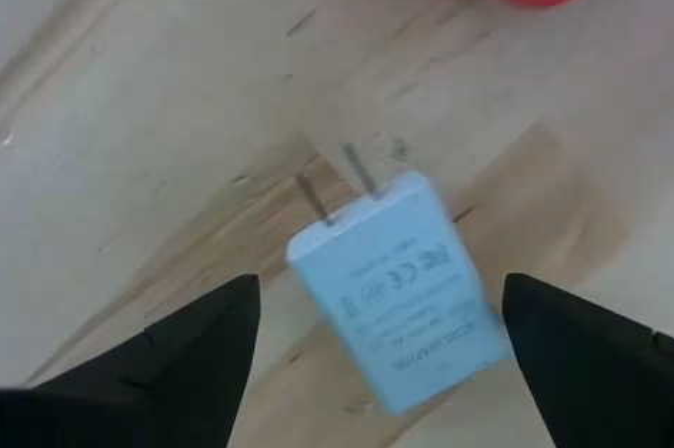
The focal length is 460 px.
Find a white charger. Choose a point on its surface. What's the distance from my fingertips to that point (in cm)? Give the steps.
Where the fingertips would meet: pixel (385, 290), depth ~ 11.0 cm
White charger: pixel (399, 291), depth ~ 10.5 cm
Forward = object depth - fingertip depth = 10.5 - 11.0 = -0.5 cm
Right of the fingertips ~ 0.3 cm
Down from the fingertips ~ 0.0 cm
Straight-line distance = sqrt(forward**2 + right**2 + down**2) = sqrt((-0.5)**2 + 0.3**2 + 0.0**2) = 0.6 cm
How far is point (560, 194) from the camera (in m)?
0.126
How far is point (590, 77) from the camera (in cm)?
12.1
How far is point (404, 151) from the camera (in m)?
0.120
